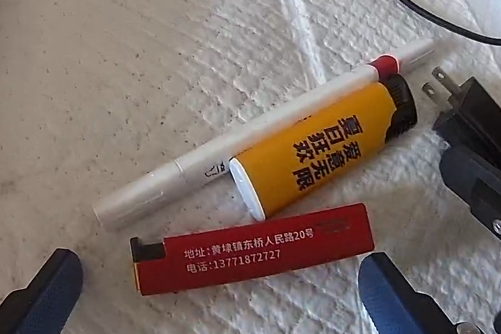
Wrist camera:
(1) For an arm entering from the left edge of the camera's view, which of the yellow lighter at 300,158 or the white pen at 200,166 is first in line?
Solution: the white pen
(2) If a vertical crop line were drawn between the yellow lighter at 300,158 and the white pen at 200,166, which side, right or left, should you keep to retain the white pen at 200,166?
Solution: left
